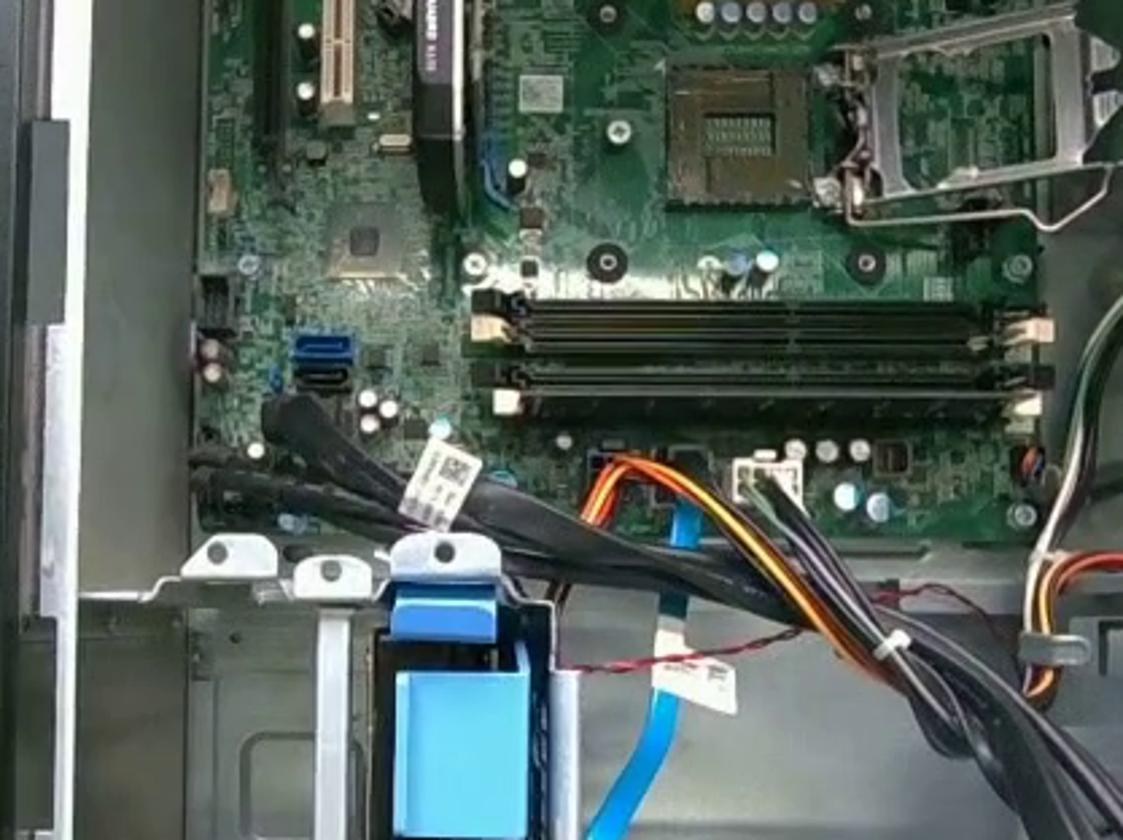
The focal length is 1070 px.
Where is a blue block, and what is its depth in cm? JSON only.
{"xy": [459, 771], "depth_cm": 16.7}
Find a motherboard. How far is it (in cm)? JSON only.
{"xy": [537, 205], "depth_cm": 31.3}
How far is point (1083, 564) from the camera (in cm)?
28.0
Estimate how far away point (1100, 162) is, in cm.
28.0
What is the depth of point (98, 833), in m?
0.24
